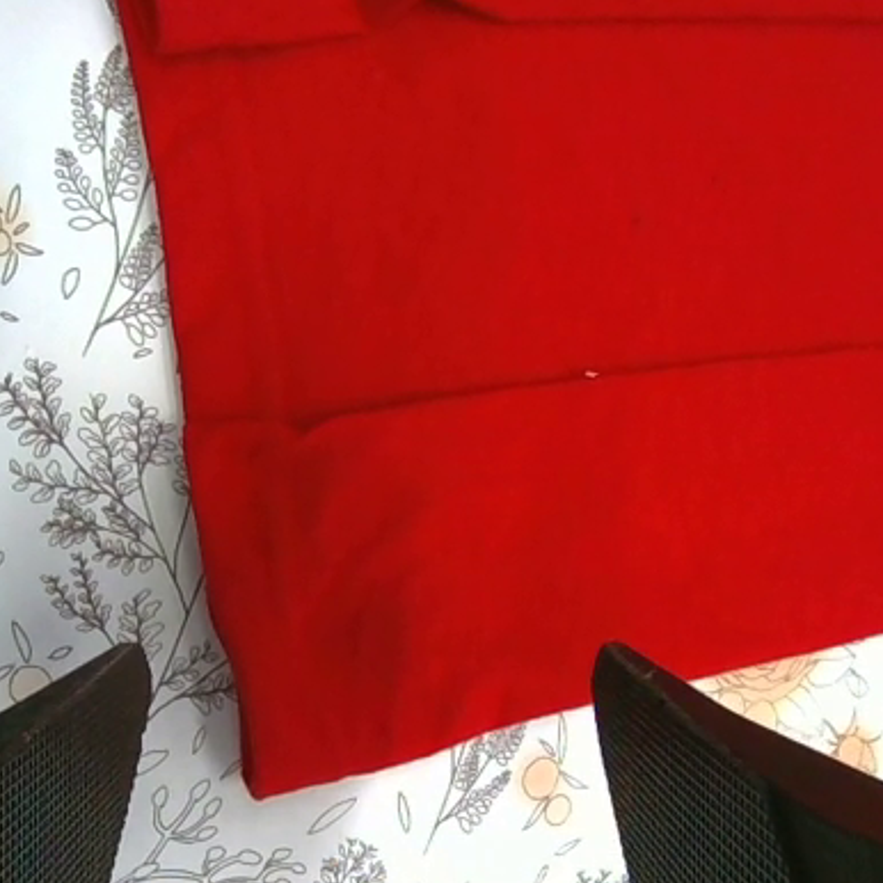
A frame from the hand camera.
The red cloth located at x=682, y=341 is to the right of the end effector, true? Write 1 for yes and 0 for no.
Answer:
1
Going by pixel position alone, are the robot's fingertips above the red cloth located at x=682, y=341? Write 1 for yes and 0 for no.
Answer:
0.
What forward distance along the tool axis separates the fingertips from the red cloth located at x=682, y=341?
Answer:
10.9 cm more.
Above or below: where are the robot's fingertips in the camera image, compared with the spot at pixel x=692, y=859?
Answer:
In the camera image, the robot's fingertips are above the spot at pixel x=692, y=859.
